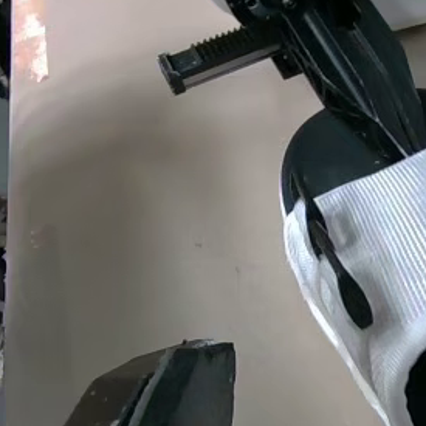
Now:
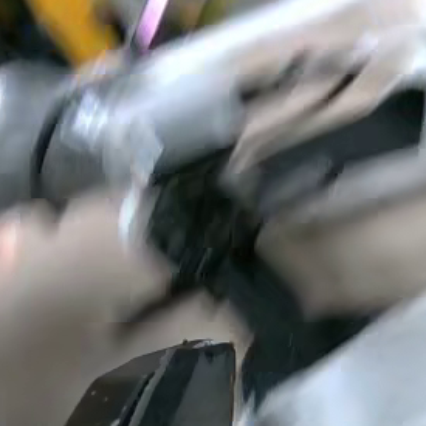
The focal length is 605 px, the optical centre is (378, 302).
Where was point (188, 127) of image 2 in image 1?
out of view
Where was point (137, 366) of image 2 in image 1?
on the gripper
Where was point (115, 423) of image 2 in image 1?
on the gripper
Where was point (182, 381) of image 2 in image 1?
on the gripper
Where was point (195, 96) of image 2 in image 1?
out of view
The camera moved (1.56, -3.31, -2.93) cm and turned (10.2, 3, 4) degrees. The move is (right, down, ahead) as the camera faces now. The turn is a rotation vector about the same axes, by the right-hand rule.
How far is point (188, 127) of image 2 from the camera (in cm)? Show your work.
Match in image 1: out of view, so can't triangulate
Estimated depth ≈ 22.4 cm
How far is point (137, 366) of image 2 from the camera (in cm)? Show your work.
Match in image 1: it moves with the camera, so can't triangulate
Estimated depth ≈ 7.9 cm
